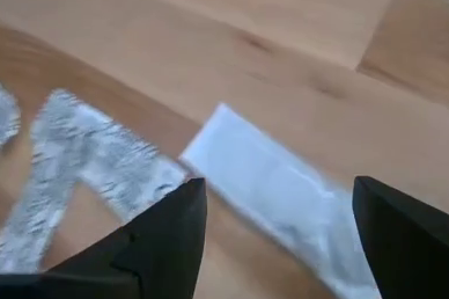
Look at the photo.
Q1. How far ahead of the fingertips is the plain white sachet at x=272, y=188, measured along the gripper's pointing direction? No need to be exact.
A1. About 1 inch, forward only.

